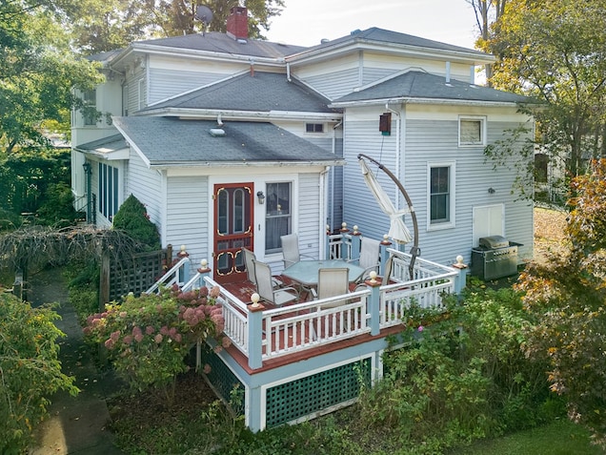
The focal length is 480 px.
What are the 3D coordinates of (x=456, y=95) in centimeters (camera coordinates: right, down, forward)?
(380, -325, 1191)

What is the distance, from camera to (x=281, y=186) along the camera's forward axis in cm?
1045

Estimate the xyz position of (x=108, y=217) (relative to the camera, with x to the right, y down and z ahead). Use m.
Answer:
(-5.70, -0.31, 14.11)

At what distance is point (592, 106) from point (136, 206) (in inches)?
469

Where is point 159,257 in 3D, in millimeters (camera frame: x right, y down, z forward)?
(-2731, 563, 9180)

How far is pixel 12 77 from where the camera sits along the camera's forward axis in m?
13.5

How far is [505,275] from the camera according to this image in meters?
13.3

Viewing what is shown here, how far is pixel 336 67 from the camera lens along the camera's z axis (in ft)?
47.6

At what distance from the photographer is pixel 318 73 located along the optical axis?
15.2 metres

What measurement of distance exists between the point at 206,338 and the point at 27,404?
2707 mm

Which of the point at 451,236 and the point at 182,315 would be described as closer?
the point at 182,315

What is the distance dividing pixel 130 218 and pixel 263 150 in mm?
3095

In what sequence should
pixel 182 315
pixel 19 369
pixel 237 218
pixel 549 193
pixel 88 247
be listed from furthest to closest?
pixel 549 193, pixel 237 218, pixel 88 247, pixel 182 315, pixel 19 369

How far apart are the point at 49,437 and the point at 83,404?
77 centimetres

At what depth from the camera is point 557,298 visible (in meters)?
5.61

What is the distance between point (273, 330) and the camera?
7.77m

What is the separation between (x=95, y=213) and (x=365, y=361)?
12023mm

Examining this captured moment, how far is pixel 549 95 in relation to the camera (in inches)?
530

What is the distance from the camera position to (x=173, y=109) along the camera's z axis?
11156 mm

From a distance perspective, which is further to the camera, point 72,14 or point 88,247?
point 72,14

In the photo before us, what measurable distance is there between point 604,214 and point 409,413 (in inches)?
133

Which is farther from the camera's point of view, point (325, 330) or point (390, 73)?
point (390, 73)

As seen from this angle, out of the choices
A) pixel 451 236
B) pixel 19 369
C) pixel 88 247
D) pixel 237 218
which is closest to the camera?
pixel 19 369
